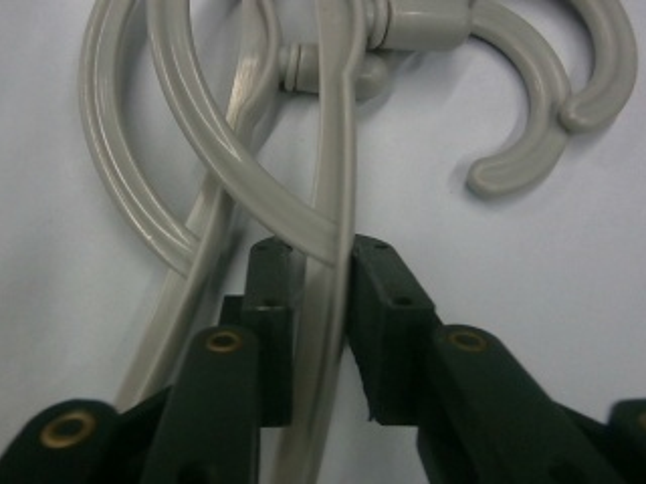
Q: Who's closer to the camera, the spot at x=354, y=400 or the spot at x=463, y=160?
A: The spot at x=354, y=400.
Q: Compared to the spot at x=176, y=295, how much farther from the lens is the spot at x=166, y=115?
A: 2.0 centimeters.
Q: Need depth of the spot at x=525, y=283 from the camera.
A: 12.5 centimeters.
